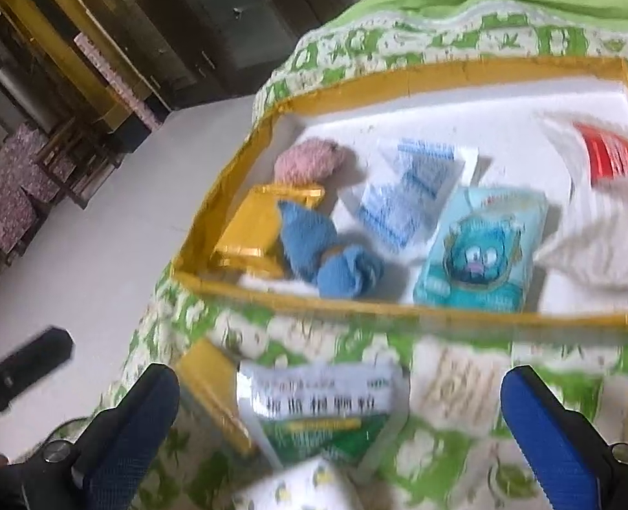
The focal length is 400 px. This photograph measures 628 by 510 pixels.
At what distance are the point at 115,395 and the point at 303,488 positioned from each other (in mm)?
232

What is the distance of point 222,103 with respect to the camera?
2.056 m

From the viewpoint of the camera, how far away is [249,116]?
1.714m

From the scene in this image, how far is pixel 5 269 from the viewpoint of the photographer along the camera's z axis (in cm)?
300.7

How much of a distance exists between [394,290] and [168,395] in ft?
0.478

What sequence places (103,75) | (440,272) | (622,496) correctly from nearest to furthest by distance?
(622,496) < (440,272) < (103,75)

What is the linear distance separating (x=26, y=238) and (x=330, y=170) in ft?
11.995

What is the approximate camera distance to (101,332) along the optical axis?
137.1 cm

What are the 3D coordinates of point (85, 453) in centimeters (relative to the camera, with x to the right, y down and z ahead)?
(-4.9, 4.2, 6.6)

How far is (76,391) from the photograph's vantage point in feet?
4.158

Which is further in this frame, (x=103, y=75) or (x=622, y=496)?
(x=103, y=75)

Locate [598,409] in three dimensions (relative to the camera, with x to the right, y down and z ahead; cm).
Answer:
(11.9, 6.6, 12.7)

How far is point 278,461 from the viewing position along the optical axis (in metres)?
0.183

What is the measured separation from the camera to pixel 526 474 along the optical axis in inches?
5.18

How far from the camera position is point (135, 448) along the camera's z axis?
0.260ft

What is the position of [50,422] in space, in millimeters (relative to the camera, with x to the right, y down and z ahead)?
(-1103, 688, 1276)

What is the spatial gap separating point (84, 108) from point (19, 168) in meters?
1.078

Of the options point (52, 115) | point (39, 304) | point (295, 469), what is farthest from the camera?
point (52, 115)

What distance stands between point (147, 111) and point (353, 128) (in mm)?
2536

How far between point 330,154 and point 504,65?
0.142 m

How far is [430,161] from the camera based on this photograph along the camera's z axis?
0.733 feet

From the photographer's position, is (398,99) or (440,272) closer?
(440,272)

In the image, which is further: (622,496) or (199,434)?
(199,434)
